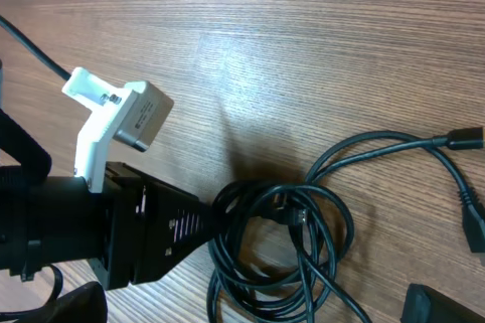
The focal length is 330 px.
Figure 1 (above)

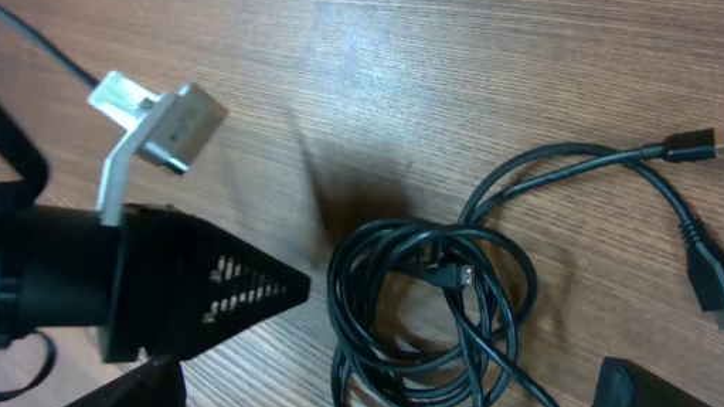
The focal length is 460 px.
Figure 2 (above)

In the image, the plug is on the right.
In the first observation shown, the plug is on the right.
